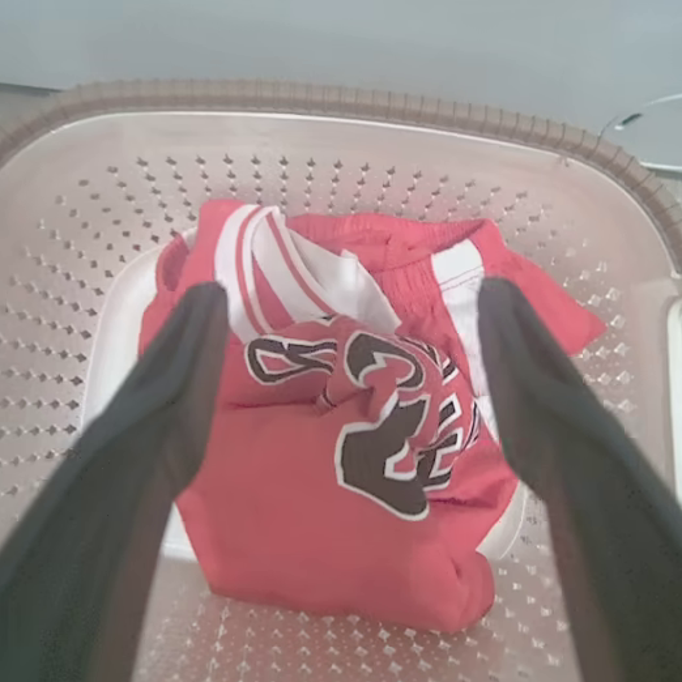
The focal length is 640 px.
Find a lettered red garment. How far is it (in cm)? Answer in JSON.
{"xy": [341, 504], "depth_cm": 23.1}
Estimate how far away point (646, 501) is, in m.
0.067
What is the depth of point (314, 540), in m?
0.251
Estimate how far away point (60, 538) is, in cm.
6.4
